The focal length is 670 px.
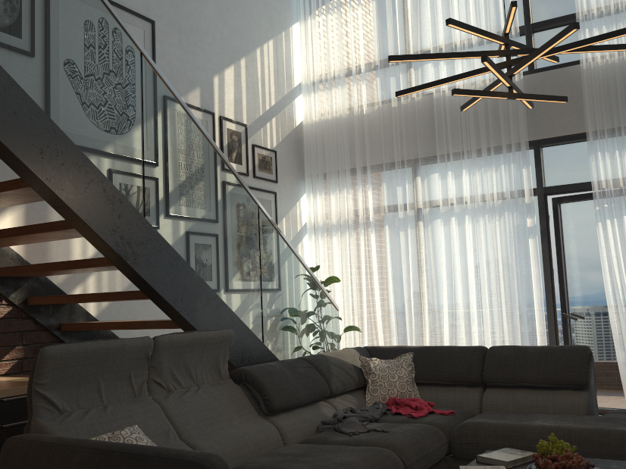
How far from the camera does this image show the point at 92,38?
3.26 meters

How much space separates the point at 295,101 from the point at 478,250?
256 cm

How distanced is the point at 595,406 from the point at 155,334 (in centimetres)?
310

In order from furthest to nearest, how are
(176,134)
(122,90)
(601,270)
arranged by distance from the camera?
(601,270), (176,134), (122,90)

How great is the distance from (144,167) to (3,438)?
1.51m

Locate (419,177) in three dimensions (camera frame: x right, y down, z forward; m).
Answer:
(1.05, -0.56, 6.63)

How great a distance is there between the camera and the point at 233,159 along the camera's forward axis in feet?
20.1

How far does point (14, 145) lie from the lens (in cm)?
278

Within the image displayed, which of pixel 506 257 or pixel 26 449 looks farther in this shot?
pixel 506 257

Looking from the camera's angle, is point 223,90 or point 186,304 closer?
point 186,304

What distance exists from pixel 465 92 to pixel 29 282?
9.42ft

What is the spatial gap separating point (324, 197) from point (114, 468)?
4981mm

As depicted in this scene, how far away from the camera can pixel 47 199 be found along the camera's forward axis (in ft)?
9.82

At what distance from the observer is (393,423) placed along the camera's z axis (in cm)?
380

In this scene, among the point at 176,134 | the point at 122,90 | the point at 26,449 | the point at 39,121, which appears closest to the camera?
the point at 26,449

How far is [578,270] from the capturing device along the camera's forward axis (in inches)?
243

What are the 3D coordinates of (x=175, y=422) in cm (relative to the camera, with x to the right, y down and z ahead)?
(-64, 88, 312)

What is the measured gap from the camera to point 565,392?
4171 mm

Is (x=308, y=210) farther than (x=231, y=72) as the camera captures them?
Yes

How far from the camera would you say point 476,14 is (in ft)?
20.8

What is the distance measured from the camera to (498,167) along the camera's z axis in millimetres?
6188

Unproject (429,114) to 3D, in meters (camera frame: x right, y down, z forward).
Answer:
(1.15, -1.18, 6.65)

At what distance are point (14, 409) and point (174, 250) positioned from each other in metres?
1.12
